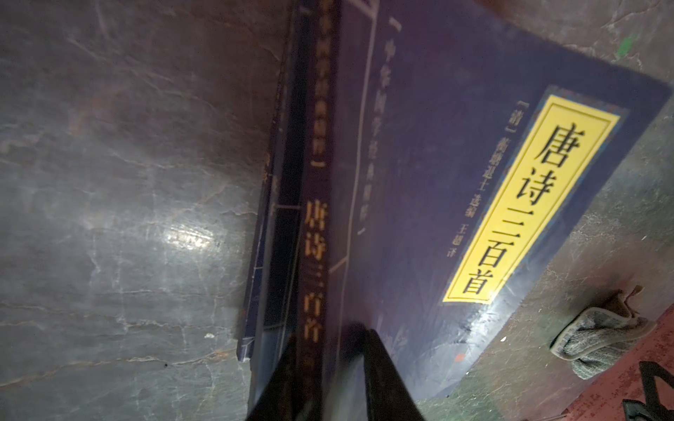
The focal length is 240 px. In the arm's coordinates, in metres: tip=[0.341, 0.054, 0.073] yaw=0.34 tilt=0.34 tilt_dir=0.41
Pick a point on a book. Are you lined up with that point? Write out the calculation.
Book: pixel (438, 182)
Spot straight below the gripper: (334, 342)
Offset right in the picture ≈ 0.042 m
Offset up in the picture ≈ 0.057 m
Picture right, in the arm's axes = (cos(yaw), sin(yaw)) = (cos(0.34), sin(0.34)) = (0.943, 0.333)
Picture up, in the arm's axes = (-sin(yaw), cos(yaw)) = (-0.333, 0.943)
Move = offset right × picture right + offset up × picture up = 0.042 × (0.943, 0.333) + 0.057 × (-0.333, 0.943) = (0.021, 0.068) m
New position = tip + move = (0.341, 0.054) + (0.021, 0.068) = (0.362, 0.122) m
Length of the move = √(0.021² + 0.068²) = 0.071 m
Lined up (within 0.02 m)? 0.071 ≥ 0.02, so no
